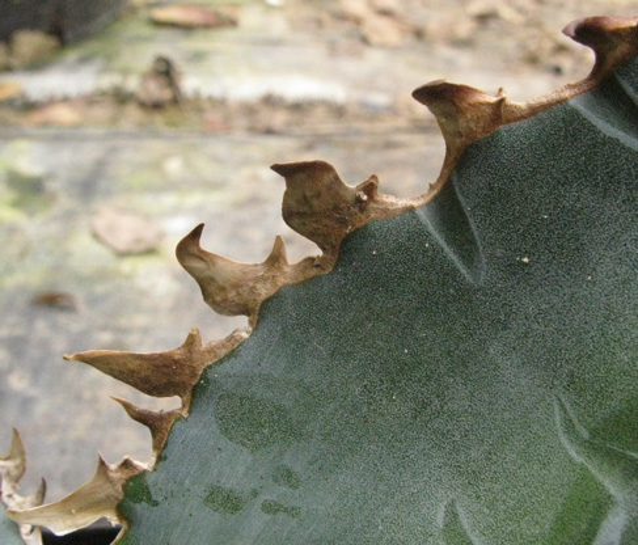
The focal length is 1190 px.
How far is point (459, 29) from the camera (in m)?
0.428
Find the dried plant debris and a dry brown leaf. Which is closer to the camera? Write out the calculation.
Dried plant debris: at (191, 16), depth: about 43.2 cm
Dry brown leaf: at (126, 231), depth: about 32.5 cm
Compare the depths: 32.5 < 43.2
Closer to the camera: dry brown leaf
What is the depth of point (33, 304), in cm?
30.6
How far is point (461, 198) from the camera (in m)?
0.166
